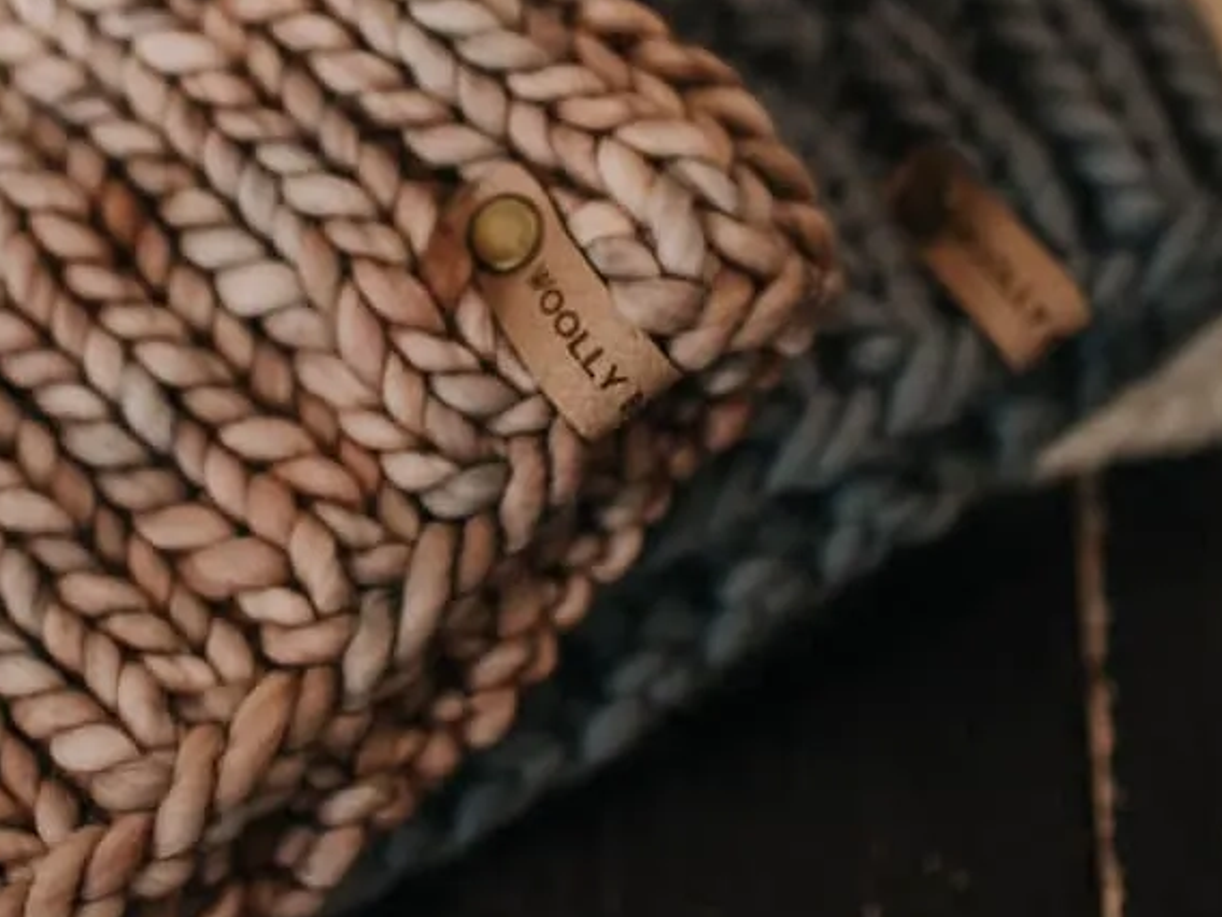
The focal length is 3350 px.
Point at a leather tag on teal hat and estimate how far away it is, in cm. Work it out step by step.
Pixel: (986, 259)
Edges: (902, 160), (1059, 341)
Size in the image = √((1059 − 902)² + (341 − 160)²) = 240 px
Physical size ≈ 3.5 cm
Distance = focal length × physical size ÷ size in the image = 3350 × 3.5 ÷ 240 = 48.9 cm
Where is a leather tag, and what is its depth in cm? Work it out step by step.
Pixel: (549, 302)
Edges: (463, 192), (633, 414)
Size in the image = √((633 − 463)² + (414 − 192)²) = 280 px
Physical size ≈ 3.7 cm
Distance = focal length × physical size ÷ size in the image = 3350 × 3.7 ÷ 280 = 44.3 cm
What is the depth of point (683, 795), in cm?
50.2
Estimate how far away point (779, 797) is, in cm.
50.2
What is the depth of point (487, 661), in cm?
46.5
